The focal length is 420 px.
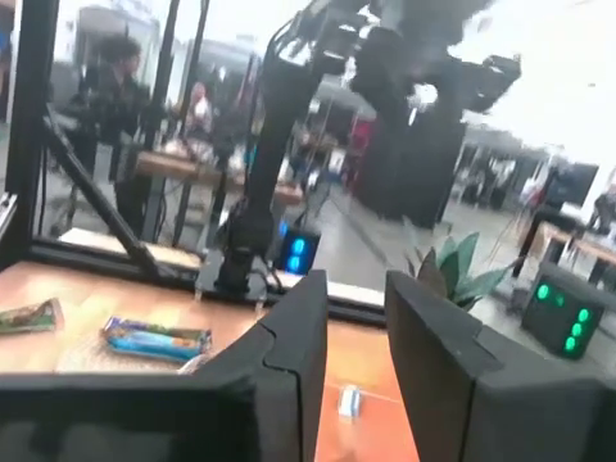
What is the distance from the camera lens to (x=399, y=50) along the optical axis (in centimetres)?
34.7

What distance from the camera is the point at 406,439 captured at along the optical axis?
0.49 meters

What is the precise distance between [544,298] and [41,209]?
131.19 inches

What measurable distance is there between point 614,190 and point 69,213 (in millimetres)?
4216

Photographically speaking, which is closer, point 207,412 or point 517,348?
point 207,412

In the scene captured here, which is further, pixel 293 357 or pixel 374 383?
pixel 374 383

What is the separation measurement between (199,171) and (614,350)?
10.020 ft

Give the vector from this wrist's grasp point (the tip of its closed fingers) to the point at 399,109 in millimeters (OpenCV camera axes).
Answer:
(66, -123, 244)

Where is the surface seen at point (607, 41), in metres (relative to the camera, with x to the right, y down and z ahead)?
(2.657, -1.677, 3.543)

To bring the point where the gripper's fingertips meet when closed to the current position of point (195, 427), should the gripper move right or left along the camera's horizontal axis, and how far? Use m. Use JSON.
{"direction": "left", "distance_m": 0.022}

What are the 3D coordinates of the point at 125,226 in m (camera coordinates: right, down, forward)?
(-0.301, -0.008, 0.686)

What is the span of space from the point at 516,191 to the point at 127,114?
3413 millimetres

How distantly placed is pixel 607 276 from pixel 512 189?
118.0 centimetres

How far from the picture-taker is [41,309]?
0.52 meters

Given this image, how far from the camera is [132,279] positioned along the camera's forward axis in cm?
70.2

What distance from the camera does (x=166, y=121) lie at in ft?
7.34

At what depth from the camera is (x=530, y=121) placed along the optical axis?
3933 millimetres

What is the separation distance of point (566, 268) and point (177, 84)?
316.3cm

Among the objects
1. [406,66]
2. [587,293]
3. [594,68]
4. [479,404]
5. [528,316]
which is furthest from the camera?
[594,68]

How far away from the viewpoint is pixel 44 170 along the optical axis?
2.170 feet

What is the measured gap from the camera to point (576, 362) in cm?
286.6

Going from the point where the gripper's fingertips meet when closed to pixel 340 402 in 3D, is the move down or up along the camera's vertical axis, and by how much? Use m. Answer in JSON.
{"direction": "down", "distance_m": 0.192}

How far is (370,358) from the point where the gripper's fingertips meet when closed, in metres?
0.59

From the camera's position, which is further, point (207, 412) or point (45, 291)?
point (45, 291)

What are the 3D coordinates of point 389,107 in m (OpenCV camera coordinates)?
(0.070, -0.107, 0.353)

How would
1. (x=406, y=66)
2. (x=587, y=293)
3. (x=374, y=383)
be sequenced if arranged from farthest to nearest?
(x=587, y=293) → (x=374, y=383) → (x=406, y=66)

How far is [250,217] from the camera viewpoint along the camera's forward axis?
2.283 feet
